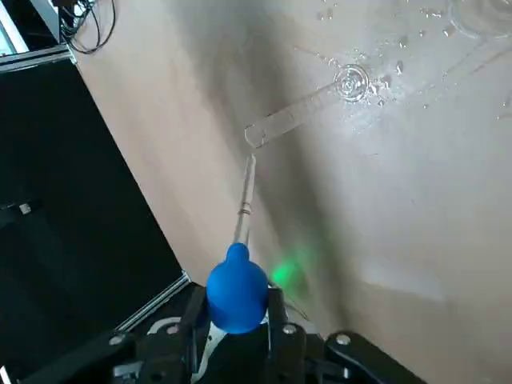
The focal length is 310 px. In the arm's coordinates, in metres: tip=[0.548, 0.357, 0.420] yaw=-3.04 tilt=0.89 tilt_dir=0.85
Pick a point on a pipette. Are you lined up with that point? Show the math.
Pipette: pixel (240, 268)
Spot straight below the gripper: (470, 83)
Error right in the picture: about -0.002 m
Error up in the picture: about 0.022 m, ignoring height (the point only appears below the landing spot because of the viewpoint)
Picture right, in the arm's axes = (cos(yaw), sin(yaw)) = (cos(-3.04), sin(-3.04)) = (-0.995, -0.101)
Picture up, in the arm's axes = (-sin(yaw), cos(yaw)) = (0.101, -0.995)
Move = error right * picture right + error up * picture up = -0.002 * (-0.995, -0.101) + 0.022 * (0.101, -0.995) = (0.004, -0.022) m
Goal = tip + move = (0.548, 0.357) + (0.004, -0.022) = (0.552, 0.335) m
Distance to move = sqrt(0.004^2 + (-0.022)^2) = 0.022 m
Lined up (within 0.02 m)? 0.022 >= 0.02, so no
